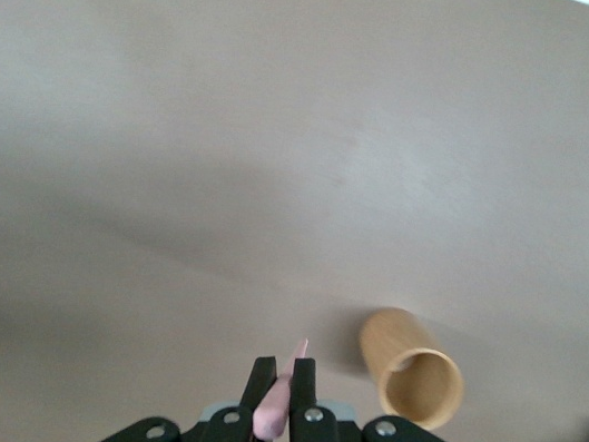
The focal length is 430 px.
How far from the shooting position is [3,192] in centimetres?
50.2

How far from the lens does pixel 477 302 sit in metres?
0.516

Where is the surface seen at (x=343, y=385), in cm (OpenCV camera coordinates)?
(6.1, 20.5, 53.2)

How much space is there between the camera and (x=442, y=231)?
1.657 feet

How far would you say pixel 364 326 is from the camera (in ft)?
1.700

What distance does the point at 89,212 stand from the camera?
1.656ft

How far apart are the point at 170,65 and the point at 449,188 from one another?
1.136ft

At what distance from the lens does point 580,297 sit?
1.686 feet

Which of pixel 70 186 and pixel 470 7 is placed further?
pixel 70 186

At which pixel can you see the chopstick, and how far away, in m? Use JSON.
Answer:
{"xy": [281, 404], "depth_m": 0.125}

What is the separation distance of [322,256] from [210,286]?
0.449 ft

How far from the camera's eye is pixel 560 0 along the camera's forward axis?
0.468m

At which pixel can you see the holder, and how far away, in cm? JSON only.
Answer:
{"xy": [412, 377], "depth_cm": 48.6}

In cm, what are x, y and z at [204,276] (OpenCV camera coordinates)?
(-10.6, 6.6, 51.5)

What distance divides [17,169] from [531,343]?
647mm

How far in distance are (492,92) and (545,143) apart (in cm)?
8.7

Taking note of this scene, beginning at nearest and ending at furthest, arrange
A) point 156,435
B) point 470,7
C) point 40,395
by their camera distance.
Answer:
point 156,435 → point 470,7 → point 40,395

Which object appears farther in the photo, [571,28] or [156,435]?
[571,28]

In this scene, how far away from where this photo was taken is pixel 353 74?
18.97 inches
